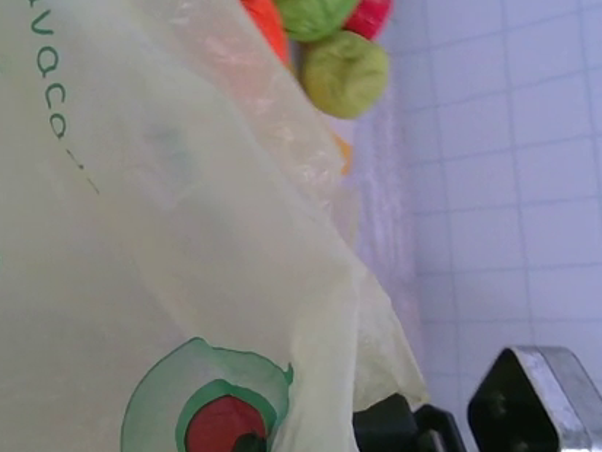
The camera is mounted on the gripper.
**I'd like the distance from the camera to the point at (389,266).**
63.4 centimeters.

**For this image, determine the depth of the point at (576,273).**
68.4 centimeters.

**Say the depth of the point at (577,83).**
68.7 centimeters.

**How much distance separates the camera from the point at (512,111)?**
71.7 centimeters.

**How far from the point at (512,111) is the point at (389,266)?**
25.4 centimeters.

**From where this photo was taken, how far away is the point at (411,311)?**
68.5 centimeters.

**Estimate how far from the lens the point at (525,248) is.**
70.7 centimeters.

